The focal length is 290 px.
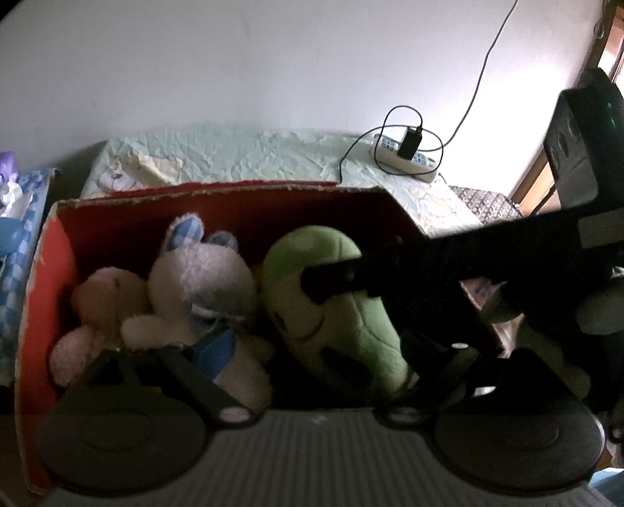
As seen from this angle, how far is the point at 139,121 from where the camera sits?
1.482ft

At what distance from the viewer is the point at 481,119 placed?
0.81 m

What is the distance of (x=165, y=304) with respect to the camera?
0.491ft

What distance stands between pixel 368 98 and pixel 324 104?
11.6 cm

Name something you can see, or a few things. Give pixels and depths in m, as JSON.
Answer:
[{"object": "white plush bunny", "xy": [202, 281], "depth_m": 0.157}]

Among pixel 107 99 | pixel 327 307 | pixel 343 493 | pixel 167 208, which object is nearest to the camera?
pixel 343 493

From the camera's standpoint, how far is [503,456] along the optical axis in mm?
39

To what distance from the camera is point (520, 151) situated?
1.02 meters

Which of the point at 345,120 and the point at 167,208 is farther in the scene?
the point at 345,120

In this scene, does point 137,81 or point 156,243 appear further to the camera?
point 137,81

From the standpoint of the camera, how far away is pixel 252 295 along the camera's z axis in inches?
7.32

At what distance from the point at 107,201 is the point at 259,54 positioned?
0.47m

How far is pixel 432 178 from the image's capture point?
24.79 inches

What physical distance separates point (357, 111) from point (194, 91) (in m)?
0.39

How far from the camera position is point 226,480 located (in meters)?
0.04

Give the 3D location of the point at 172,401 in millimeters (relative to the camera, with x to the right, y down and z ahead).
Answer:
(-38, 36, 60)

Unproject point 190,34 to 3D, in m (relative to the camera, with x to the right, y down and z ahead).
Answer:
(-0.241, -0.410, 0.370)

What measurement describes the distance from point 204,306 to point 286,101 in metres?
0.55
